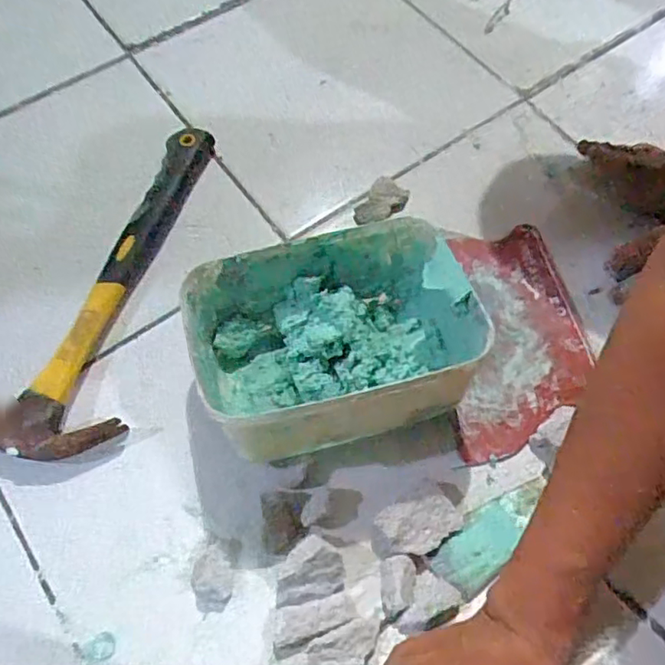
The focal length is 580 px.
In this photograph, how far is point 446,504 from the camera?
16.36 inches

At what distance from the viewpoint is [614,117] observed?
1.926 feet

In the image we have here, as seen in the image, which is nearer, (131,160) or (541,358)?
(541,358)

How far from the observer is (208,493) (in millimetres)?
430

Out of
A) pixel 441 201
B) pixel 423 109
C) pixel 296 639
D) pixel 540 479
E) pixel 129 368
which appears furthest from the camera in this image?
pixel 423 109

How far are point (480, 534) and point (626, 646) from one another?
0.10 meters

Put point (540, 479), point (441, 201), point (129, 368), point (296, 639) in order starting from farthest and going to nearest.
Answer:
point (441, 201), point (129, 368), point (540, 479), point (296, 639)

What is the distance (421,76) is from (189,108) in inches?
9.60

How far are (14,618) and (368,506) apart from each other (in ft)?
0.84

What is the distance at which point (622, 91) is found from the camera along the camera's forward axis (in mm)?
606

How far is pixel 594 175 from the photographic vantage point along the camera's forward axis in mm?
562

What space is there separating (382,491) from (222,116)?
15.61 inches

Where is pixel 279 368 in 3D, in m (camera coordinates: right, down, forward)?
(-0.042, 0.029, 0.462)

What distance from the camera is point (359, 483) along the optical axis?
17.19 inches

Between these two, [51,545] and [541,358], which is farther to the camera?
[541,358]

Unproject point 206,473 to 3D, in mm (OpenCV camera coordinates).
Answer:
(-93, 105, 431)

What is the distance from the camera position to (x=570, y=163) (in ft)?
1.85

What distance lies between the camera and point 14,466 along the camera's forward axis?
43.8cm

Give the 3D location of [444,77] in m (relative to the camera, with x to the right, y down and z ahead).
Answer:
(0.124, -0.282, 0.645)

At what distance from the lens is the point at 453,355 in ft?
1.47

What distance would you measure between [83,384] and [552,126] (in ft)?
1.63

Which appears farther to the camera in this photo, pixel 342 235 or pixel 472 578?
pixel 342 235

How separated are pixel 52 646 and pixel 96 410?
163mm
